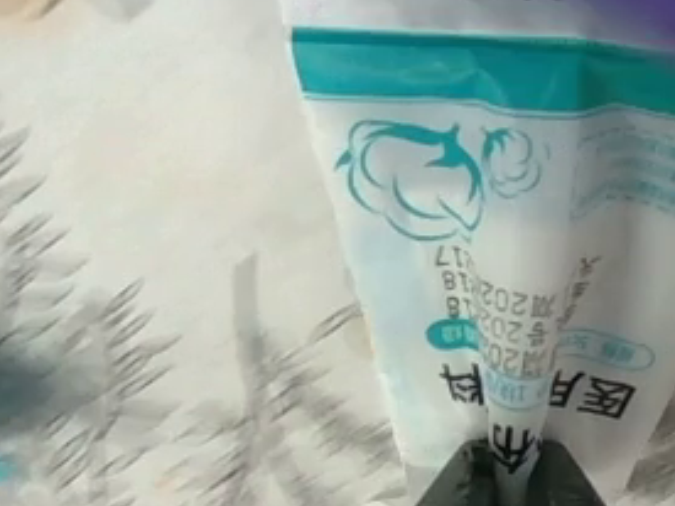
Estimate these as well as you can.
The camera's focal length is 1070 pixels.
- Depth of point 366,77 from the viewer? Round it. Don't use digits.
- Eleven centimetres.
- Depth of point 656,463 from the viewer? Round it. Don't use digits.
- Fifteen centimetres.
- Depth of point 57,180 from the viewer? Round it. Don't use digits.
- Thirteen centimetres.
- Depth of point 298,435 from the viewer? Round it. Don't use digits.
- Fifteen centimetres.
